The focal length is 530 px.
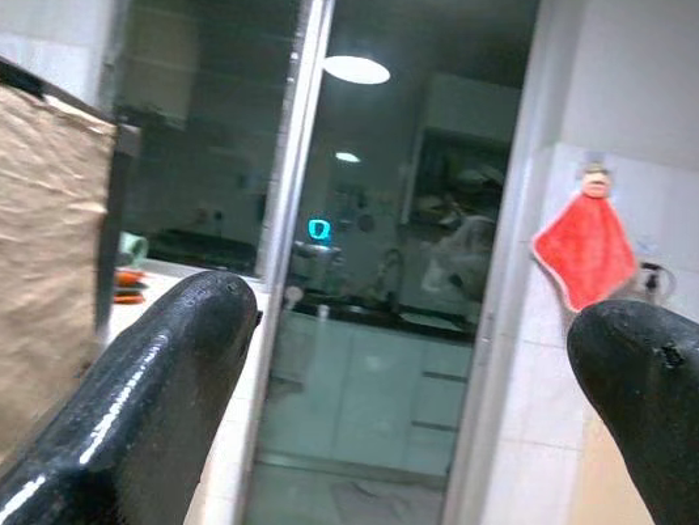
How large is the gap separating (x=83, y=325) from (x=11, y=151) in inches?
9.30

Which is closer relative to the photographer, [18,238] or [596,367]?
[596,367]

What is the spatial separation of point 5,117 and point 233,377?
47.1cm

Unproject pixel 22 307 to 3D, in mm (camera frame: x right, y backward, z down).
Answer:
(-306, -506, 42)

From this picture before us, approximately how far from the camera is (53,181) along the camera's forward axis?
53.4cm

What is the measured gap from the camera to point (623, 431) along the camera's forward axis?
0.278 ft

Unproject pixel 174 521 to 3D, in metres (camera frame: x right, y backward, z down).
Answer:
(-0.025, -0.076, 0.037)

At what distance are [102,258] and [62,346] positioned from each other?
4.83 inches

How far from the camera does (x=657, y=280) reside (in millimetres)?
1116

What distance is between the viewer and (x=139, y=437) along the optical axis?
0.205ft

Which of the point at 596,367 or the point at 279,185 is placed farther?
the point at 279,185

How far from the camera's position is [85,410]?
6.2 cm

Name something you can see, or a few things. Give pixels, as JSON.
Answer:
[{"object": "glass door", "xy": [360, 393]}]

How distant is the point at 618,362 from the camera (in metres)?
0.084

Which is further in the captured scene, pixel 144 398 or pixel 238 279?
pixel 238 279

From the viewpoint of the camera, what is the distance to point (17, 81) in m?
0.467

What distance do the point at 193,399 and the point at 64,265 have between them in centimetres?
57.1

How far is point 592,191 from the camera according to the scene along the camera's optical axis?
1125mm
